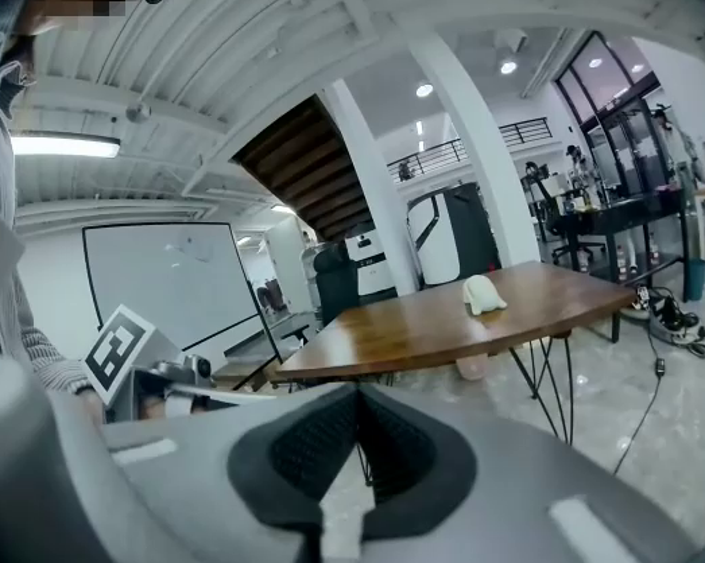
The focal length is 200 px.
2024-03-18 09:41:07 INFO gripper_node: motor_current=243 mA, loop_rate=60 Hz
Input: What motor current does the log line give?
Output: 243 mA
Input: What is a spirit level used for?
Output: A spirit level is used to check whether a surface is perfectly horizontal or vertical.
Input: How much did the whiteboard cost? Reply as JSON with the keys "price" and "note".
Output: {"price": null, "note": "The photo doesn't show what the whiteboard cost."}
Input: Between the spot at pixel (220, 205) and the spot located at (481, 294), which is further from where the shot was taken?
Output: The spot at pixel (220, 205)
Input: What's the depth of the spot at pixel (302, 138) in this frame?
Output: About 6.8 feet
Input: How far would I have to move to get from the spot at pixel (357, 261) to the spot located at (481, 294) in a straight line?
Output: About 6.4 feet
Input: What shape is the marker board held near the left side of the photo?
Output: It is a flat square with a blocky black-and-white pattern on it.
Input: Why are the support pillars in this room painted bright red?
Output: They aren't red; the pillars are white.
